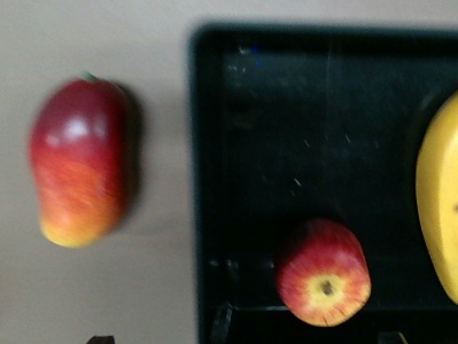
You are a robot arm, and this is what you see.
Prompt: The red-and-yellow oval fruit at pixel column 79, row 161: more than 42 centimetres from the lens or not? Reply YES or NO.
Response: NO

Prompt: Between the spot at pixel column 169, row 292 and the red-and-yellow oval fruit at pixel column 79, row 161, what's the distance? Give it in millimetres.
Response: About 146 millimetres.

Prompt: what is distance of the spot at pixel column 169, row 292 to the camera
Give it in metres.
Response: The spot at pixel column 169, row 292 sits about 0.375 metres away.

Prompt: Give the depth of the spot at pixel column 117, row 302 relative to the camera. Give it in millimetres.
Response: 380 millimetres or so.

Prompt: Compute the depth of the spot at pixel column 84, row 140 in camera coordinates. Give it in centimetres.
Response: I'd say 28.1 centimetres.

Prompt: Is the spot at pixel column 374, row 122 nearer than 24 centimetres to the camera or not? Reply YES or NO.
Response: NO

